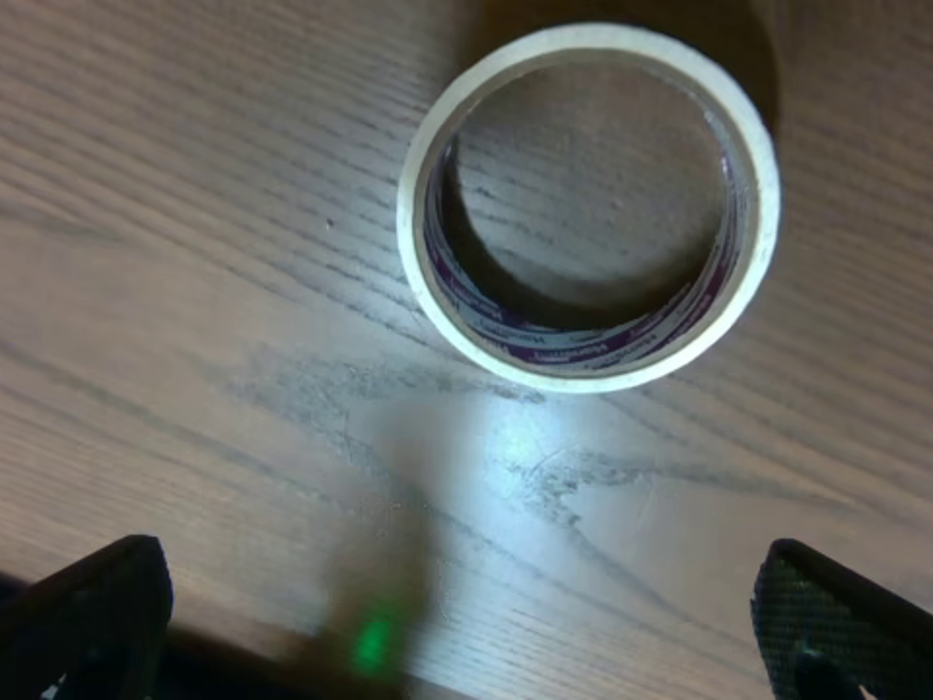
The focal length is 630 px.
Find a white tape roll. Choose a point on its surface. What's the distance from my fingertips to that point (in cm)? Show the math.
Where the fingertips would meet: at (449, 574), depth ≈ 9.5 cm
White tape roll: at (609, 358), depth ≈ 17.2 cm
Forward = object depth − fingertip depth = 17.2 − 9.5 = 7.7 cm
Right of the fingertips ≈ 4.3 cm
Down from the fingertips ≈ -3.2 cm
Total distance = √(forward² + right² + down²) = √(7.7² + 4.3² + (-3.2)²) = 9.4 cm
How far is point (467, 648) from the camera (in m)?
0.269
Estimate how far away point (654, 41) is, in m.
0.130
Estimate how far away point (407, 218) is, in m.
0.157
